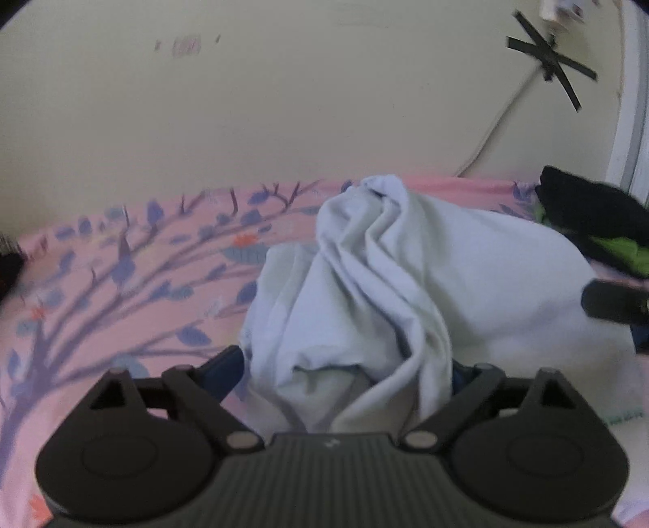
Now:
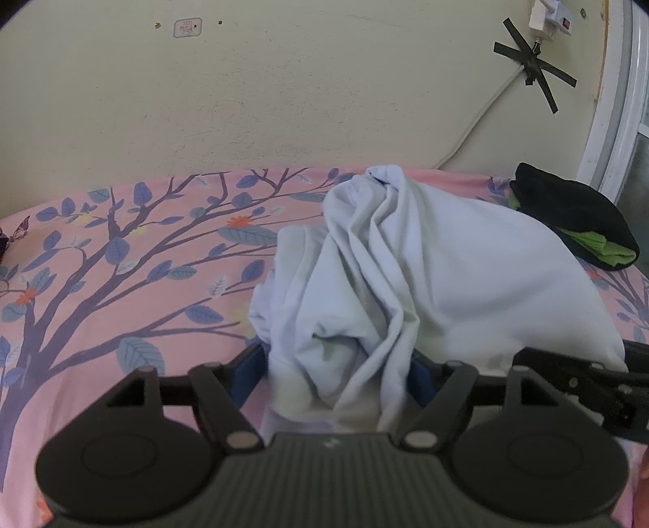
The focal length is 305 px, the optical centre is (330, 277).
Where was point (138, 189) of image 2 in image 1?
[151, 207]
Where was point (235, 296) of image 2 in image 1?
[227, 319]
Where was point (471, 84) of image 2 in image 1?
[486, 84]
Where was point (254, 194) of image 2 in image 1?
[264, 211]
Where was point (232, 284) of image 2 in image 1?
[226, 306]
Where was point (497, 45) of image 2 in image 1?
[510, 40]
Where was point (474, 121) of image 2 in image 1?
[493, 123]
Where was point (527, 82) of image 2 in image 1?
[546, 78]
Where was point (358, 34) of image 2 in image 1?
[361, 39]
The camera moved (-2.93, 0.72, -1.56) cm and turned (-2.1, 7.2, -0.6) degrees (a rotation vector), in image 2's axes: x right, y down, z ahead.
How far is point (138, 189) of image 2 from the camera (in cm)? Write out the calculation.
Match in image 1: (151, 207)
Lens distortion: too large to triangulate
Depth: about 33.5 cm
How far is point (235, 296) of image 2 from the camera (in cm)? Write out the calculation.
Match in image 1: (227, 319)
Lens distortion: small
With the camera's turn undone = (227, 319) rotated by (2.1, -7.2, 0.6) degrees = (182, 308)
Parallax in x = 182 - 235 = -53 px
Pixels from centre = 182 - 330 = -148 px
Depth = (focal length * move right - pixels from centre * move ahead) / parallax = (305 * (-2.93) - (-148) * (-1.56)) / (-53) = (-893.65 - 230.88) / (-53) = -1124.53 / (-53) = 21.2 cm
